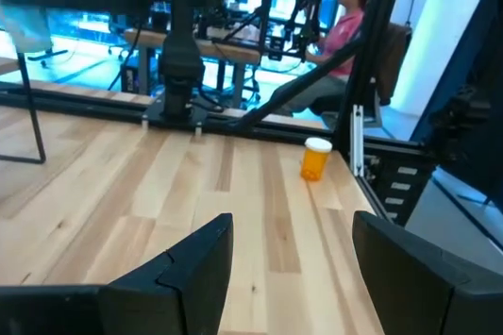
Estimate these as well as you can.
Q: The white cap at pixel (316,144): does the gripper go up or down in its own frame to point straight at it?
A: It's down in the gripper's frame.
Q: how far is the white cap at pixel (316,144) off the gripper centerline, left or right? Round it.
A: Probably 8 cm to the right.
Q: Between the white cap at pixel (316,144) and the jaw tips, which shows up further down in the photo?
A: In the photo, the jaw tips appear further down.
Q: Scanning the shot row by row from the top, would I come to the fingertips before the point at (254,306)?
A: Yes.
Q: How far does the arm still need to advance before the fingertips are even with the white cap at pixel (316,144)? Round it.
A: Around 42 cm forward.
